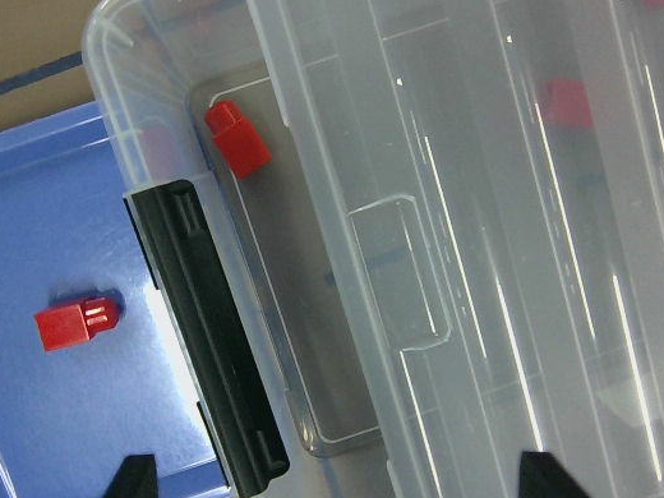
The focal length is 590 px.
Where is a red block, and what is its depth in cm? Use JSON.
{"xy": [236, 138], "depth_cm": 44.2}
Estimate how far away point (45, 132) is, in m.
0.445
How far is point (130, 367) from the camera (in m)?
0.496
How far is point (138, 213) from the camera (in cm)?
31.3
